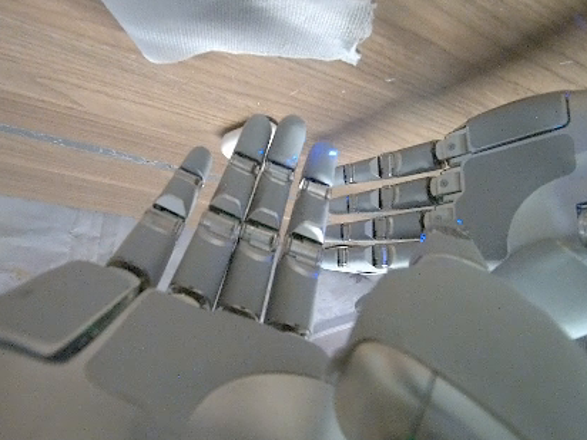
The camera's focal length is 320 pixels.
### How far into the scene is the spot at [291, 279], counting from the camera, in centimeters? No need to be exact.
approximately 11cm

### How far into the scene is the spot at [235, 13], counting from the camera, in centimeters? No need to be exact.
approximately 18cm

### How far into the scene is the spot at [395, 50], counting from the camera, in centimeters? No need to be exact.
approximately 21cm

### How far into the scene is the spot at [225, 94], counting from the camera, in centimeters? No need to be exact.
approximately 24cm

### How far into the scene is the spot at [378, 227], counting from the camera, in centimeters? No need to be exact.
approximately 25cm

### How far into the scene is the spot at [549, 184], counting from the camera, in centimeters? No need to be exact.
approximately 18cm

